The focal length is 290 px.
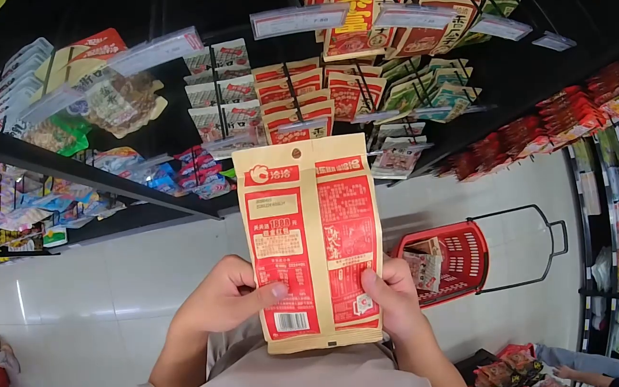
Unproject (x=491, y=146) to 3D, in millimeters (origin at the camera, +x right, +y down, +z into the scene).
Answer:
(586, -166, 803)

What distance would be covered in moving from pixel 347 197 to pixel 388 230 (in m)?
1.374

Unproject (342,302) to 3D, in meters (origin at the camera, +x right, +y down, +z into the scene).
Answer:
(0.035, 0.112, 0.286)

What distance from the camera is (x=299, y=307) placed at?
287 mm

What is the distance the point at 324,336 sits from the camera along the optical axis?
301 millimetres

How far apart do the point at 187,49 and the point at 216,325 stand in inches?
12.08

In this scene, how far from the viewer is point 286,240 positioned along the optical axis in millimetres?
279

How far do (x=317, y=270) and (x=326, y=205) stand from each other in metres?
0.064

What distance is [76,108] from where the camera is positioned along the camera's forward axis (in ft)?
1.245

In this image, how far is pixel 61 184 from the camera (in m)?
0.649

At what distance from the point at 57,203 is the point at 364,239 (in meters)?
1.025

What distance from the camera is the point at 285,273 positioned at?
28.5 centimetres

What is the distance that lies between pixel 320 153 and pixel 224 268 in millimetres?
154

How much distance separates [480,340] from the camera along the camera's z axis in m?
1.640

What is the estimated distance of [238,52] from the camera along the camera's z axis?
0.732m

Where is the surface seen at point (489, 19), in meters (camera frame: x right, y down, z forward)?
(0.244, -0.241, 0.286)

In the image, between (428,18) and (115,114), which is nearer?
(428,18)

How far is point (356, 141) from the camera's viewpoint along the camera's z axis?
29.4 centimetres

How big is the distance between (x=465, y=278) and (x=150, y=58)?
1517 mm
